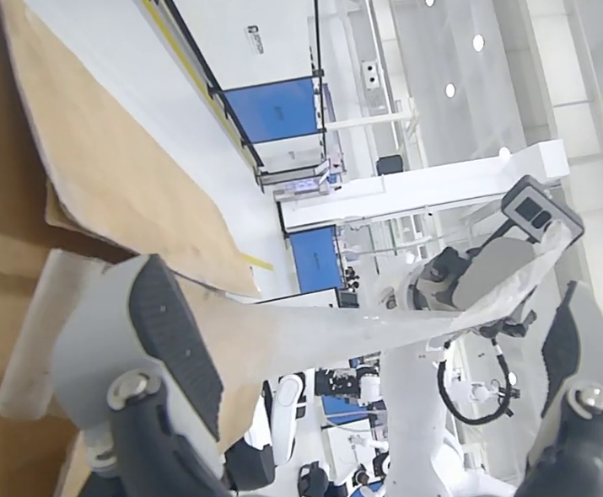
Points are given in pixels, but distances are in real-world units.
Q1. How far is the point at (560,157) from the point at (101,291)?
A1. The estimated distance from the point at (101,291) to the point at (560,157) is 585.5 cm.

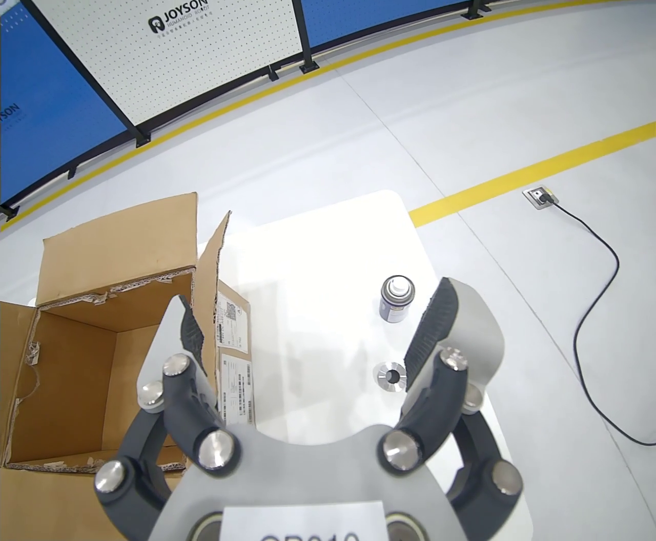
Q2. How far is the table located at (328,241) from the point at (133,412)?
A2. The estimated distance from the point at (133,412) to the table located at (328,241) is 45.8 cm.

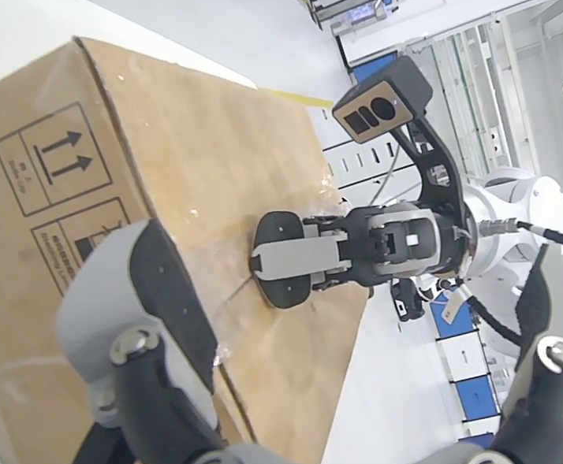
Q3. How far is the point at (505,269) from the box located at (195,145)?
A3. The estimated distance from the box located at (195,145) to the point at (505,269) is 26.2 cm.

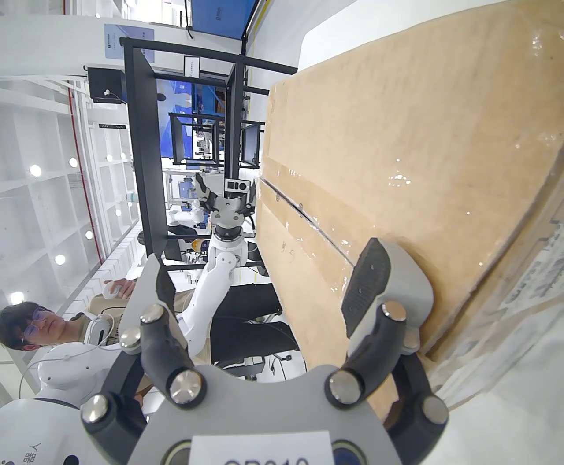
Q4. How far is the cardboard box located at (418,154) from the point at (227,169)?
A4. The estimated distance from the point at (227,169) to the cardboard box located at (418,154) is 100.7 cm.

